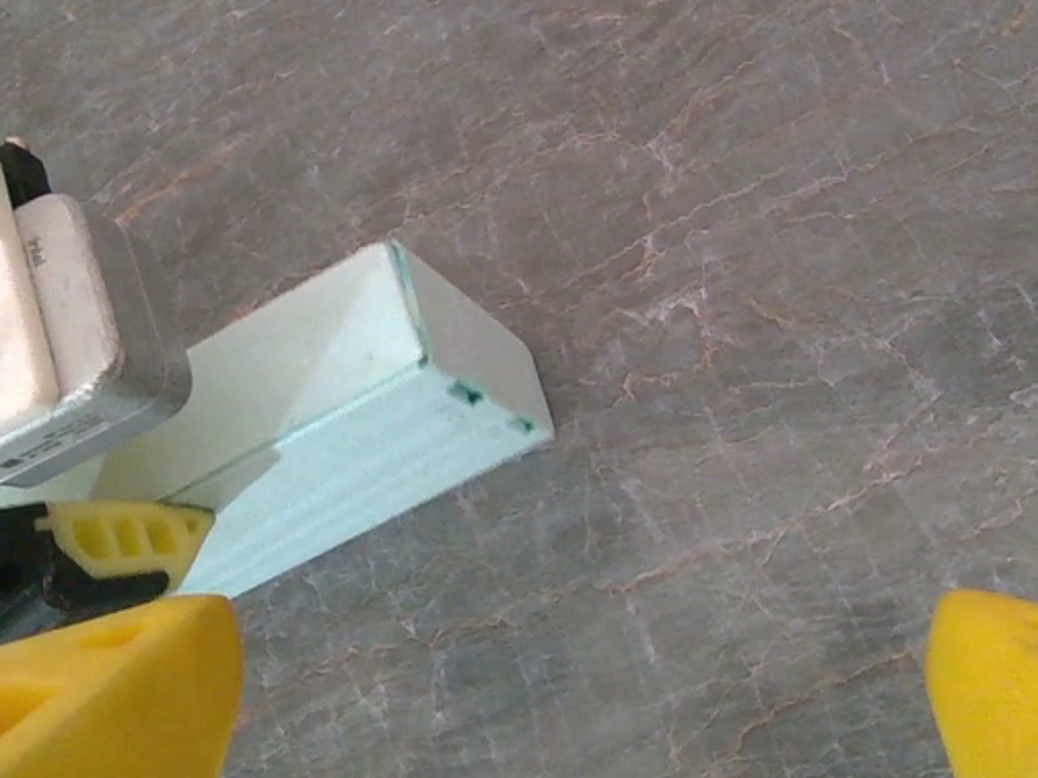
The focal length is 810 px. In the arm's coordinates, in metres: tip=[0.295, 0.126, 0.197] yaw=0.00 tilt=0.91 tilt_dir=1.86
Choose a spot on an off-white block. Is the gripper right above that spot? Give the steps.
Off-white block: at (7, 334)
Where the gripper would land: (779, 655)
Offset right in the picture ≈ -0.098 m
Offset up in the picture ≈ 0.046 m
Picture right, in the arm's axes = (cos(yaw), sin(yaw)) = (cos(0.00), sin(0.00)) = (1.000, 0.000)
Picture up, in the arm's axes = (-sin(yaw), cos(yaw)) = (0.000, 1.000)
Move = offset right × picture right + offset up × picture up = -0.098 × (1.000, 0.000) + 0.046 × (0.000, 1.000) = (-0.098, 0.046) m
Target = tip + move = (0.295, 0.126) + (-0.098, 0.046) = (0.197, 0.172) m
Distance to move = √((-0.098)² + 0.046²) = 0.108 m
Lined up (within 0.02 m)? 0.108 ≥ 0.02, so no
